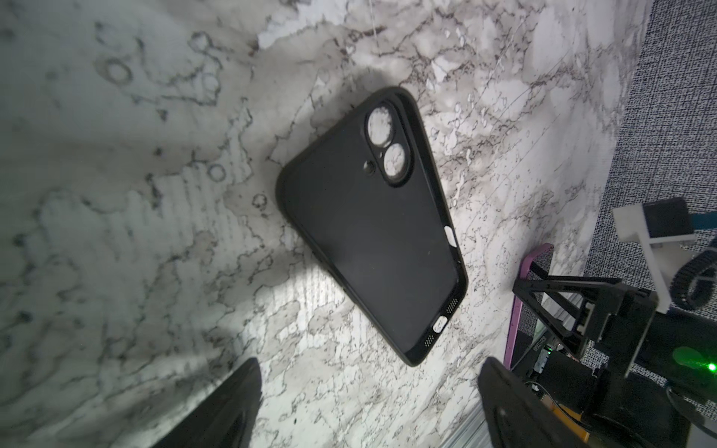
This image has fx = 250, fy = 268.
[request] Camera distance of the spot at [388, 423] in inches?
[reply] 7.0 in
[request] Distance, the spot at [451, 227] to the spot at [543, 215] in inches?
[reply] 7.5 in
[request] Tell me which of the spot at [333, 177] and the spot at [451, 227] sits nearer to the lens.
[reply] the spot at [333, 177]
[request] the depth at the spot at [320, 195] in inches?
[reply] 4.1 in
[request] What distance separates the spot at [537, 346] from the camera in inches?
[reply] 15.0 in
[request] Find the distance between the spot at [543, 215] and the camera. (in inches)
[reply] 11.4 in
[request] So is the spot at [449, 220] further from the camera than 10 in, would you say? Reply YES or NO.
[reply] NO
